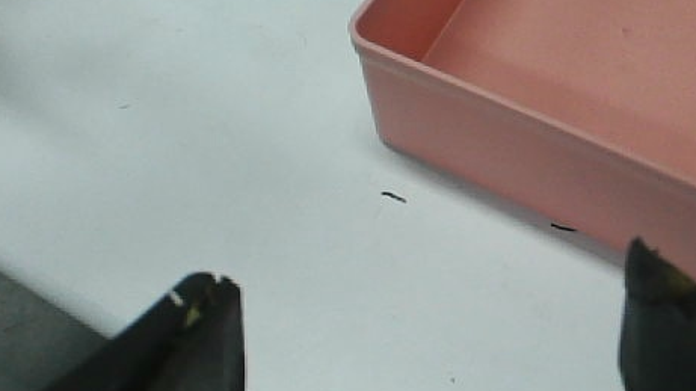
Is the pink bin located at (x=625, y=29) leftwards compared to the claw?
Answer: no
Forward distance along the gripper's pointing direction, fingertips to the pink bin?
Answer: 39.3 centimetres
